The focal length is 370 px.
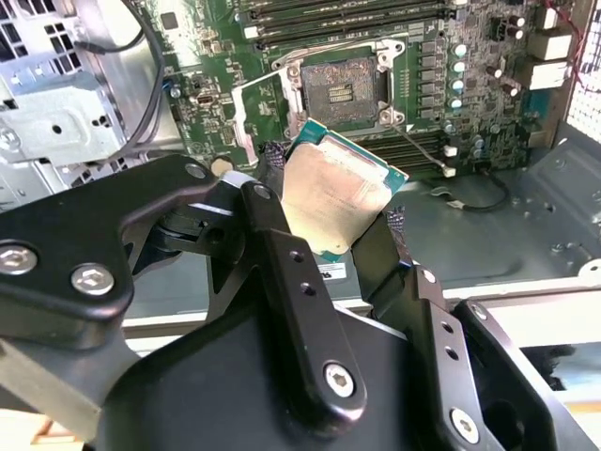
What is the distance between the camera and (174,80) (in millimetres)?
301

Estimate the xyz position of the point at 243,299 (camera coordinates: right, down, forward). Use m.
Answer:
(-0.013, 0.018, 0.090)

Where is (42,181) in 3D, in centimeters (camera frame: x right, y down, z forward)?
(-18.3, -3.0, 26.4)

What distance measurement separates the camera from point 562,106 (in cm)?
27.5

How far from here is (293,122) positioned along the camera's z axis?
1.017 ft

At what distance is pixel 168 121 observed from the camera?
335 millimetres

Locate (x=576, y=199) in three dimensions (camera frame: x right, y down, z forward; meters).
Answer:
(0.182, -0.016, 0.242)

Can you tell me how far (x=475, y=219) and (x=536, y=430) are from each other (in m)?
0.23

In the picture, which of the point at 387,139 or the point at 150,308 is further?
the point at 387,139

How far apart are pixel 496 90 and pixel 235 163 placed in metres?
0.23

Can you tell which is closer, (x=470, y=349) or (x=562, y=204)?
(x=470, y=349)

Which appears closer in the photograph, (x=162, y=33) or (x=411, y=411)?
(x=411, y=411)

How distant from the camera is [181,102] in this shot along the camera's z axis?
1.021 feet

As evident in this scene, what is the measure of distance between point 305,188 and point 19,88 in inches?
8.44

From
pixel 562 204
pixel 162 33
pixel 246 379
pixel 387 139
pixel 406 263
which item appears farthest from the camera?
pixel 387 139

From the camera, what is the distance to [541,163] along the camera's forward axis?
281mm

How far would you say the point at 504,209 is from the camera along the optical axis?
296 mm

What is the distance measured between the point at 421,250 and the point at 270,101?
0.17 meters

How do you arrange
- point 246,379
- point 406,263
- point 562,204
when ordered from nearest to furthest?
1. point 246,379
2. point 406,263
3. point 562,204

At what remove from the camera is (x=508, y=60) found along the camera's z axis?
0.936 ft

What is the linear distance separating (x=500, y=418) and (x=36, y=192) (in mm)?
307

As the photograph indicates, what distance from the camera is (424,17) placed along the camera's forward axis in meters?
0.27

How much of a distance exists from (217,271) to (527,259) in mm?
222
